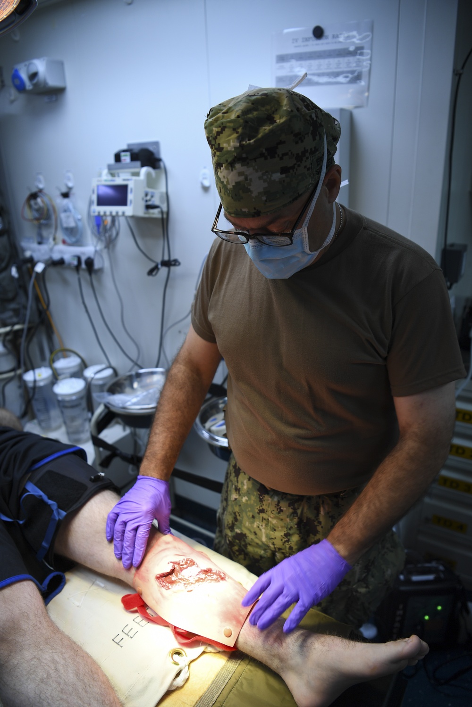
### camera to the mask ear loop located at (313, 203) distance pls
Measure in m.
1.055

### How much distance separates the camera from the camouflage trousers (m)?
1.311

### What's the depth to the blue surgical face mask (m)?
1.098

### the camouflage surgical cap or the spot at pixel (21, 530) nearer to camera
camouflage surgical cap

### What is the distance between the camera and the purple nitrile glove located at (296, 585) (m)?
1.139

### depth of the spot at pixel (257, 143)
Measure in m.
0.985

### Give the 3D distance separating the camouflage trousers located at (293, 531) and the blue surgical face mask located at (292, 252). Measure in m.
0.611

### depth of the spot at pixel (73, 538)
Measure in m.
1.433

